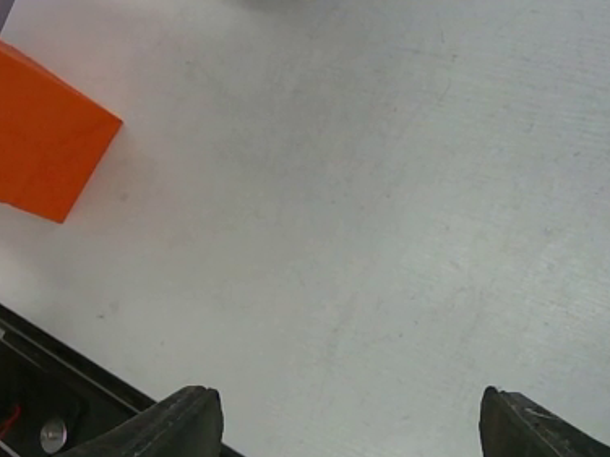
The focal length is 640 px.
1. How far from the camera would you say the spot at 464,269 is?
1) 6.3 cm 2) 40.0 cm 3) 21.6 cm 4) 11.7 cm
2
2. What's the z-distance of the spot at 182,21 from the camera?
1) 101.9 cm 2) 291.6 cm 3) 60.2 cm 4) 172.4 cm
3
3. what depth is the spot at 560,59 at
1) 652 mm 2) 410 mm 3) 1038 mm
2
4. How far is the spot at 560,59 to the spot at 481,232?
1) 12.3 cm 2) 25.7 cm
1
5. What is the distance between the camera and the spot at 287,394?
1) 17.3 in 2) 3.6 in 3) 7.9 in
1
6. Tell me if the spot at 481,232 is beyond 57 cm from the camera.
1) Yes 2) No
2
